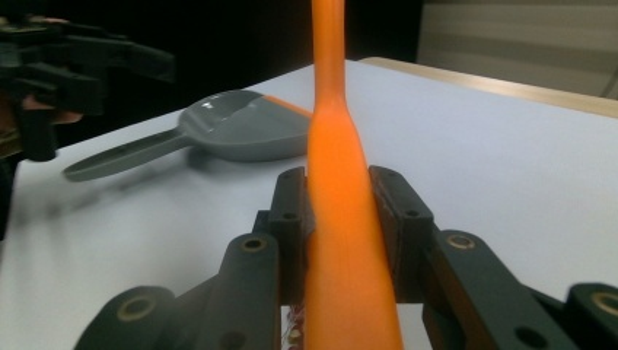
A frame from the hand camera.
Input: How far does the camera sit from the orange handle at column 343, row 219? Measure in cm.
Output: 8.6
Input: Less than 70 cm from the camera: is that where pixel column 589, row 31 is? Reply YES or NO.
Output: NO
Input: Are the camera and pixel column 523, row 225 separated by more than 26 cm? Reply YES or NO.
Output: NO
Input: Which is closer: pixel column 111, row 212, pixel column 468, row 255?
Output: pixel column 468, row 255
